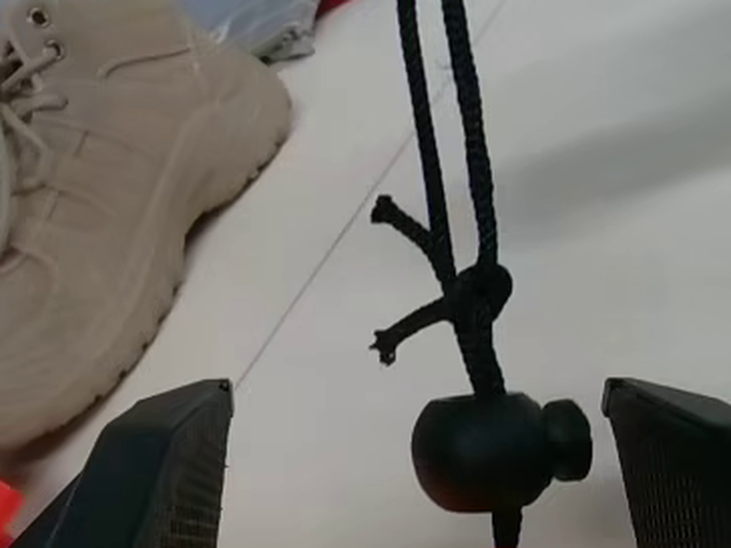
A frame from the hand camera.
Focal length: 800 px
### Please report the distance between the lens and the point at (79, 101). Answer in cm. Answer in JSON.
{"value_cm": 35.9}

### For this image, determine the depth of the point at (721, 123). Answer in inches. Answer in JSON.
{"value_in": 9.1}

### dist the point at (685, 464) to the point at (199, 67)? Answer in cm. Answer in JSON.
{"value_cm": 36.8}

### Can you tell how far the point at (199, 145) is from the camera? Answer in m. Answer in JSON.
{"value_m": 0.401}

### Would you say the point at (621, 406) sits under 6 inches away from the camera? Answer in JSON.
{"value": true}

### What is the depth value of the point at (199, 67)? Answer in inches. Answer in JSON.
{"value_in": 16.2}

